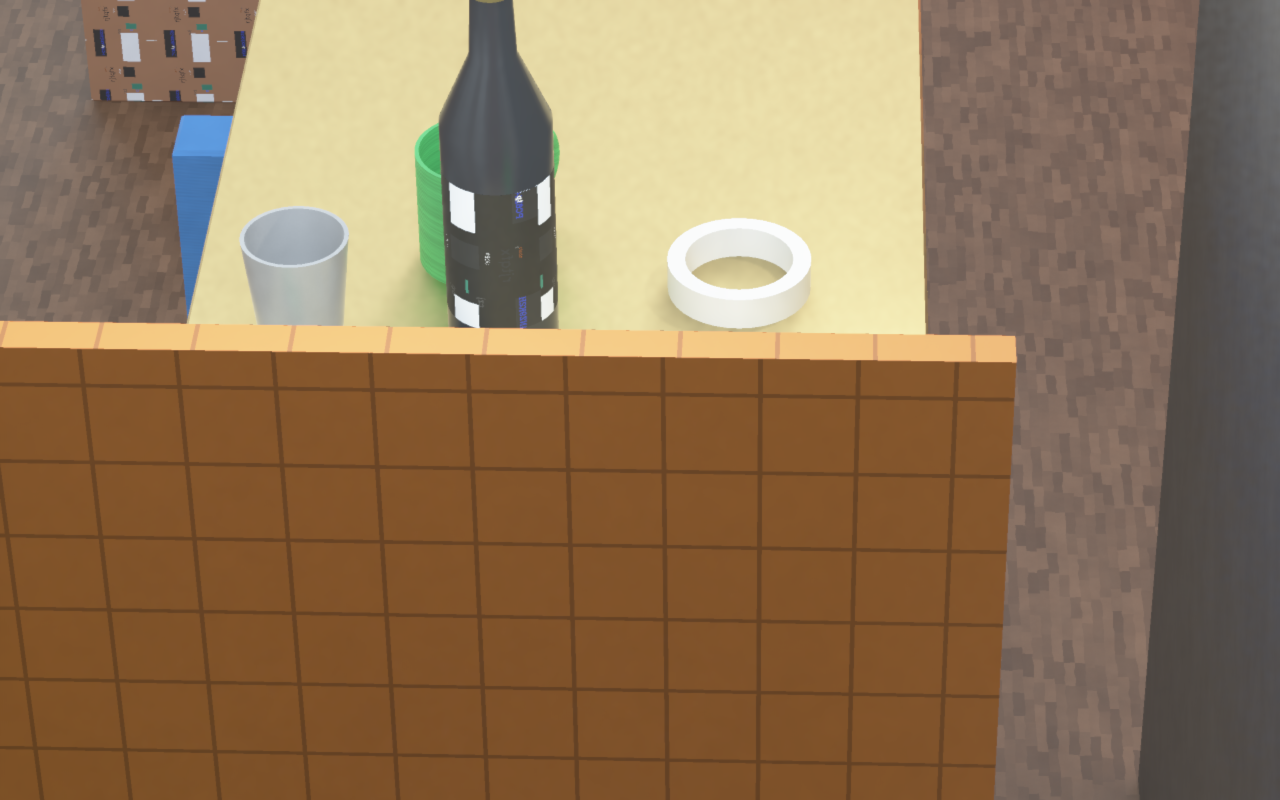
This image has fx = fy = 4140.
measured depth of pixel column 64, row 373 = 185 centimeters
pixel column 1122, row 339 depth (from camera) = 447 centimeters
pixel column 657, row 580-to-pixel column 501, row 130 depth gap = 81 centimeters
measured depth of the cup seen at column 296, row 266 = 274 centimeters
range to pixel column 319, row 299 = 277 centimeters
Euclidean pixel column 319, row 299–the cup seen at column 296, row 266 = 3 centimeters
